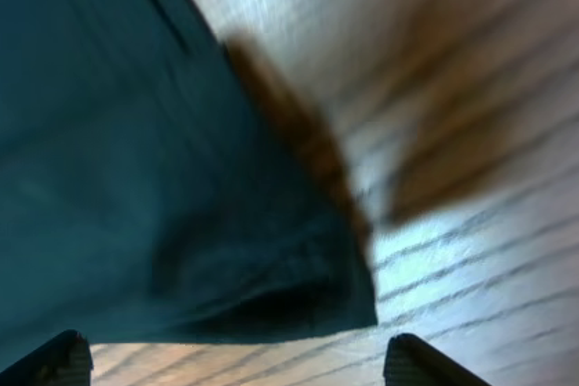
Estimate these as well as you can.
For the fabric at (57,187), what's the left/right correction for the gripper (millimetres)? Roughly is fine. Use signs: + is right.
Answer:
-53
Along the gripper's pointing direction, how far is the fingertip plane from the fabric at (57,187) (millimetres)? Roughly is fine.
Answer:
49
